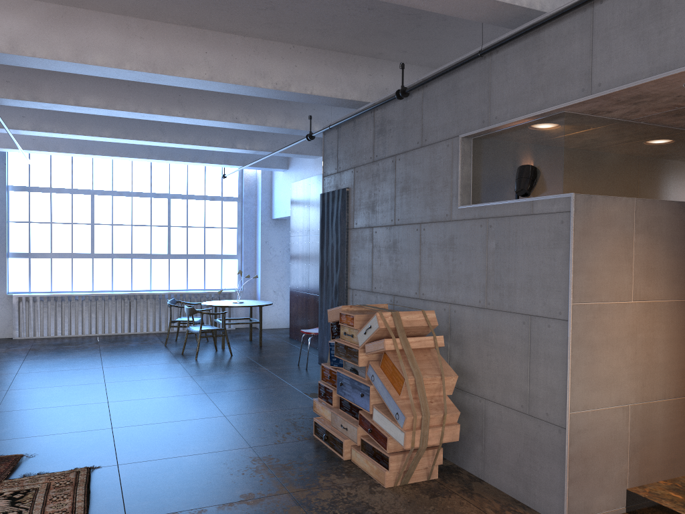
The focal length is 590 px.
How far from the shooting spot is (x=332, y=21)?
5.70 meters

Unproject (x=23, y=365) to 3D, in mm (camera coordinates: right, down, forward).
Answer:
(-5170, 1437, 8889)

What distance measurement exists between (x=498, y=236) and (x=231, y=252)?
10047 millimetres

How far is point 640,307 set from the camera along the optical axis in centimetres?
405

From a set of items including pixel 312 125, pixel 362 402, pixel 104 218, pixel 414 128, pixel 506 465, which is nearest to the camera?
pixel 506 465

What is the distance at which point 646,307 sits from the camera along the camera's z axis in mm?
4068

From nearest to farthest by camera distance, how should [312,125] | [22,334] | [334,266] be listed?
[334,266] → [312,125] → [22,334]

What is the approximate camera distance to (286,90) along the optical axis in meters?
6.31

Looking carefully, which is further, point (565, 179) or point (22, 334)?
point (22, 334)

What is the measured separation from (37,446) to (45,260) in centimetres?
781

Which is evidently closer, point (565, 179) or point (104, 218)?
point (565, 179)

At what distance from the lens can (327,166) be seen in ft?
24.7

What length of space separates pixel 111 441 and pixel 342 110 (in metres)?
5.37

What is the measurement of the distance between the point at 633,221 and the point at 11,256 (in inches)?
462

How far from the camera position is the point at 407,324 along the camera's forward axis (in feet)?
15.0

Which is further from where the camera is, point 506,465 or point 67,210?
point 67,210

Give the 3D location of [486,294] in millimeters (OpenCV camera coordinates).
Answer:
(915, 186, 4557)

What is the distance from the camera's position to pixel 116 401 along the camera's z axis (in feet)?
22.4

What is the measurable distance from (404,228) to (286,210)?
7.08m

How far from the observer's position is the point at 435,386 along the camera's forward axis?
446cm

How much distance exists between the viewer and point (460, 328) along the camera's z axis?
192 inches

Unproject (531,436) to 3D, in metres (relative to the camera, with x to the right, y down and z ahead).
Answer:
(1.13, 1.15, 4.10)

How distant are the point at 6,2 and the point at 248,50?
2.15 meters
